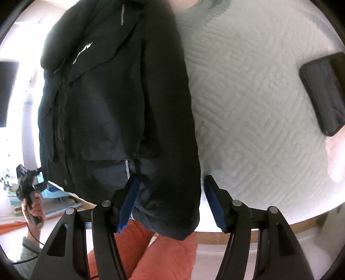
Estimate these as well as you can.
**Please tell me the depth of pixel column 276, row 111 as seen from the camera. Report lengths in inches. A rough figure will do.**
Pixel column 276, row 111 sits about 3 inches away.

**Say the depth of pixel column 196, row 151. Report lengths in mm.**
Its depth is about 103 millimetres.

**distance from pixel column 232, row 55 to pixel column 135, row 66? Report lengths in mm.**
Looks like 90 millimetres.

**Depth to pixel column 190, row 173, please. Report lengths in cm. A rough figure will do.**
Estimated at 10 centimetres.

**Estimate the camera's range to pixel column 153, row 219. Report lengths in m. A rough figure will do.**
Roughly 0.10 metres.

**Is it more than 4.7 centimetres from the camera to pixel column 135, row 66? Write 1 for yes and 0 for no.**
1

